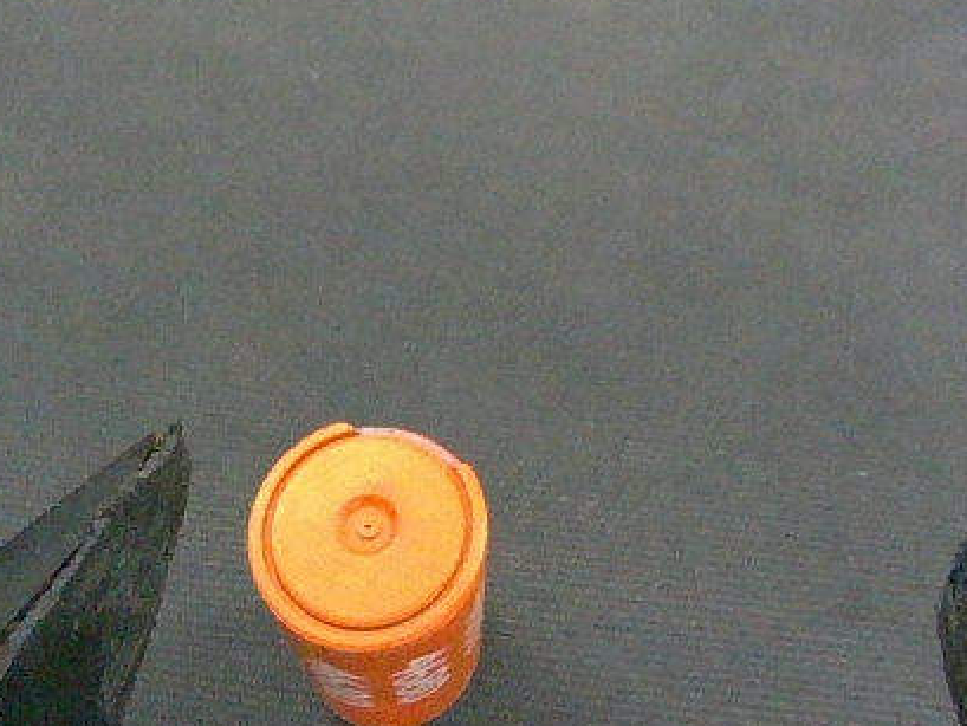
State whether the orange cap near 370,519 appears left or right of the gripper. Left.
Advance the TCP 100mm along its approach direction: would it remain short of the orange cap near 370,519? Nope.
